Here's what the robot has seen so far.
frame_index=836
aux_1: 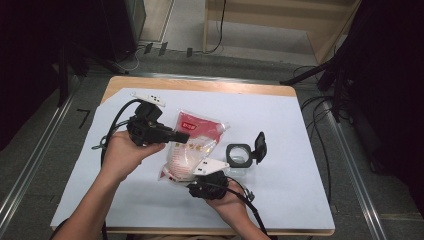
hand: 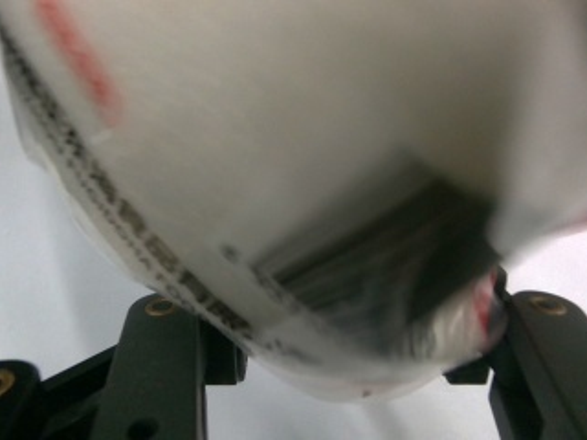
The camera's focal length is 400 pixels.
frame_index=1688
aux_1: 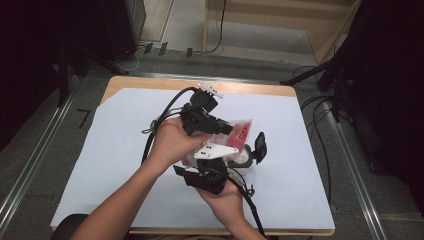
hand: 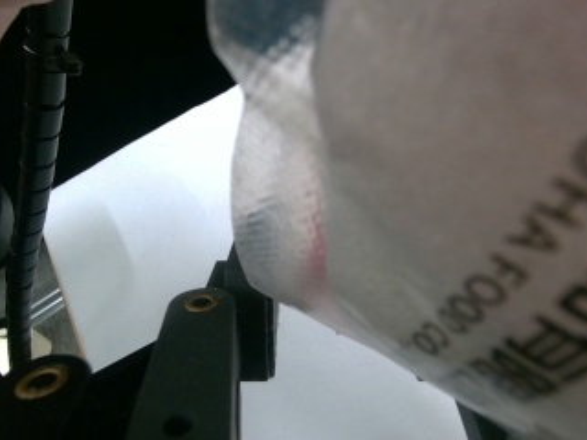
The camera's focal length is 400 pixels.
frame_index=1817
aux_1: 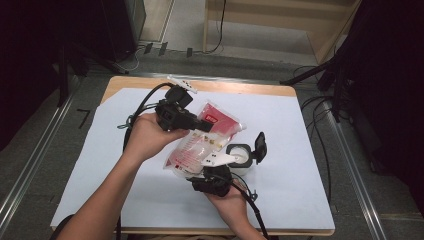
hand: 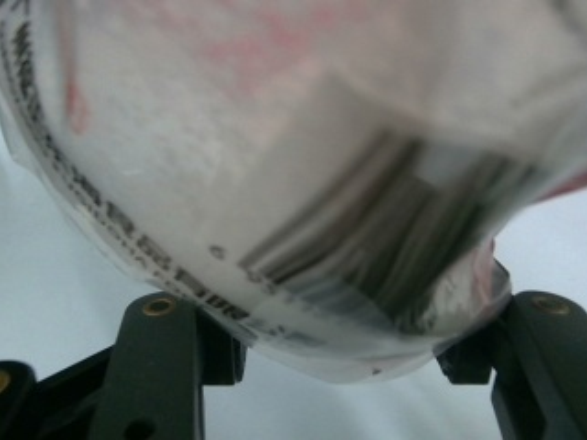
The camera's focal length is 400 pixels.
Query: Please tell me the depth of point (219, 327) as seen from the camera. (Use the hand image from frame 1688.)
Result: I'd say 2.8 in.
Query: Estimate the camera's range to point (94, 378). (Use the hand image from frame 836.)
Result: Depth: 2.6 in.
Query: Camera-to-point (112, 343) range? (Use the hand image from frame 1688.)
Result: The depth is 10.3 in.
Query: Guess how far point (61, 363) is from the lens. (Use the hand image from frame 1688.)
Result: It's 2.6 in away.
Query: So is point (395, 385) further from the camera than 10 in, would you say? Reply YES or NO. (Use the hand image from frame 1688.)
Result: NO.
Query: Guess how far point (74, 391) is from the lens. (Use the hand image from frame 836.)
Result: Approximately 2.5 in.
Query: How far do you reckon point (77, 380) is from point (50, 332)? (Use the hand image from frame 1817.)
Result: Straight line: 5.8 in.
